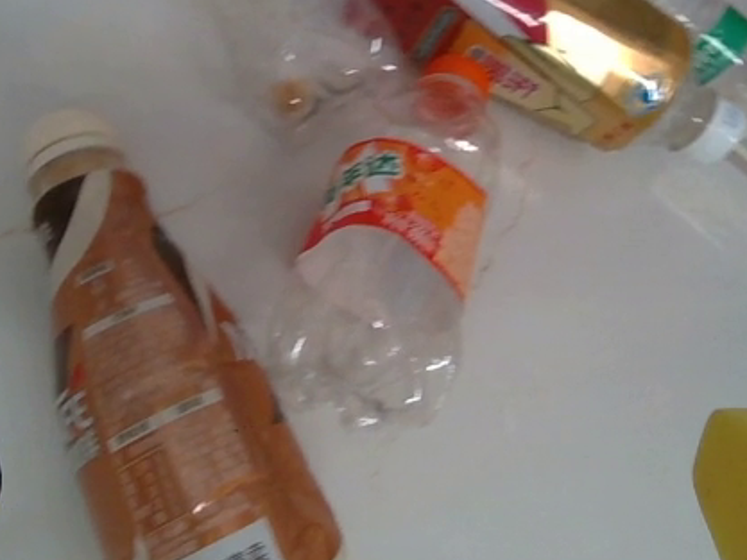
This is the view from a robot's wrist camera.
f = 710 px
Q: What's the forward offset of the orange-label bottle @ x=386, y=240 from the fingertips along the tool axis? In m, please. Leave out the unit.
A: 0.120
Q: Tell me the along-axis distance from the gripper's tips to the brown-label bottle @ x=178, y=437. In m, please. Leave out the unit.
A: 0.060
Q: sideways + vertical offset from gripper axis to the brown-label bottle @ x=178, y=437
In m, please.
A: left by 0.040, down by 0.059
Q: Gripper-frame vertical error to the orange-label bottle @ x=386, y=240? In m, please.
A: down by 0.038
